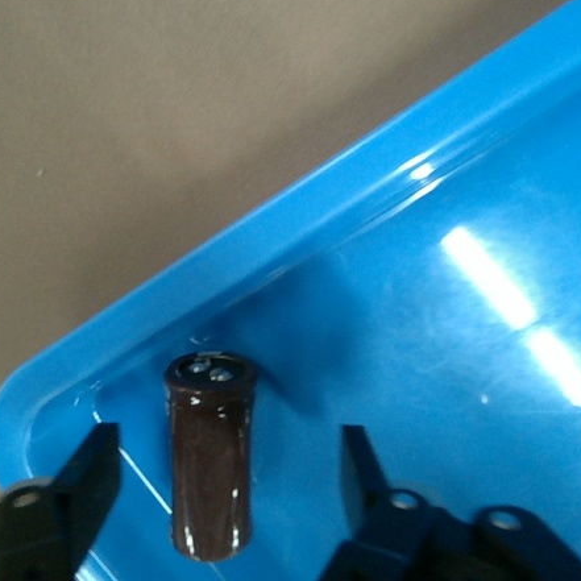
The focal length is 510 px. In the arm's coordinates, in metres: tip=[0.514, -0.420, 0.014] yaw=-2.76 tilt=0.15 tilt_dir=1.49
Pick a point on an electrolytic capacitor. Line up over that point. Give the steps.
Electrolytic capacitor: at (211, 463)
Spot straight below the gripper: (229, 463)
Offset right in the picture ≈ -0.004 m
Offset up in the picture ≈ 0.006 m
Picture right, in the arm's axes = (cos(yaw), sin(yaw)) = (cos(-2.76), sin(-2.76)) = (-0.928, -0.372)
Picture up, in the arm's axes = (-sin(yaw), cos(yaw)) = (0.372, -0.928)
Move = offset right · picture right + offset up · picture up = -0.004 · (-0.928, -0.372) + 0.006 · (0.372, -0.928) = (0.006, -0.004) m
New position = tip + move = (0.514, -0.420) + (0.006, -0.004) = (0.520, -0.424) m
Distance to move = √(0.006² + (-0.004)²) = 0.007 m
Lined up to begin with (within 0.02 m)? 0.007 < 0.02, so yes
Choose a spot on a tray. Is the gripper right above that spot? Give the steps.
Tray: at (297, 225)
Spot straight below the gripper: (229, 463)
Offset right in the picture ≈ 0.022 m
Offset up in the picture ≈ 0.079 m
Picture right, in the arm's axes = (cos(yaw), sin(yaw)) = (cos(-2.76), sin(-2.76)) = (-0.928, -0.372)
Picture up, in the arm's axes = (-sin(yaw), cos(yaw)) = (0.372, -0.928)
Move = offset right · picture right + offset up · picture up = 0.022 · (-0.928, -0.372) + 0.079 · (0.372, -0.928) = (0.009, -0.081) m
New position = tip + move = (0.514, -0.420) + (0.009, -0.081) = (0.523, -0.501) m
Distance to move = √(0.009² + (-0.081)²) = 0.081 m
Lined up (within 0.02 m)? 0.081 ≥ 0.02, so no
